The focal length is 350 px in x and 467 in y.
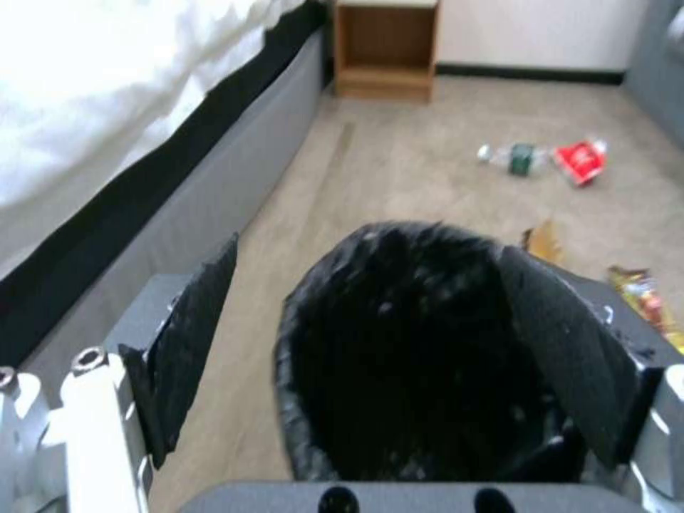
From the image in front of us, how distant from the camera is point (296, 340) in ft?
0.964

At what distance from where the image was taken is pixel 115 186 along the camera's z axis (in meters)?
0.474

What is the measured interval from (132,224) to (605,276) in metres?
0.918

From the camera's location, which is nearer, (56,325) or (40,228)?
(40,228)

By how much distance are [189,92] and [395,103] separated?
3.395ft

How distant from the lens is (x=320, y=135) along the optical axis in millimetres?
1235

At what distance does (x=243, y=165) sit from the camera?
81.4 cm

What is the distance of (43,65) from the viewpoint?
1.007 feet

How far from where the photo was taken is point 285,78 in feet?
3.404

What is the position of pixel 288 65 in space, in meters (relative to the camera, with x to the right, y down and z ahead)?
(-0.179, -0.457, 1.109)

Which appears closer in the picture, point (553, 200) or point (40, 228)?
point (40, 228)

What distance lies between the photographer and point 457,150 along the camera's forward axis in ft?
3.789

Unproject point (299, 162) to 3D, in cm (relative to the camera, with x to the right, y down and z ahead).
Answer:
(-14.0, -22.2, 109.9)

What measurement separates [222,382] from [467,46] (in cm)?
155.9

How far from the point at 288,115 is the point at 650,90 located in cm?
137.5

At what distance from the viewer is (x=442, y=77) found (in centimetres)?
165.9

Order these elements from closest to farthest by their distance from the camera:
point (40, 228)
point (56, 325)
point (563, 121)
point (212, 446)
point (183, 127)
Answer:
point (40, 228) → point (56, 325) → point (212, 446) → point (183, 127) → point (563, 121)

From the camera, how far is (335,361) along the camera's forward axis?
365 mm

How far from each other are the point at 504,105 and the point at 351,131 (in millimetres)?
663

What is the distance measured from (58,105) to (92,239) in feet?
0.528

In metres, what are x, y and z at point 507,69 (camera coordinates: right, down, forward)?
(0.762, -0.655, 1.619)

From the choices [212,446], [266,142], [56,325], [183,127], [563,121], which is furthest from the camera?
[563,121]

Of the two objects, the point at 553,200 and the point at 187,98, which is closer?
the point at 187,98
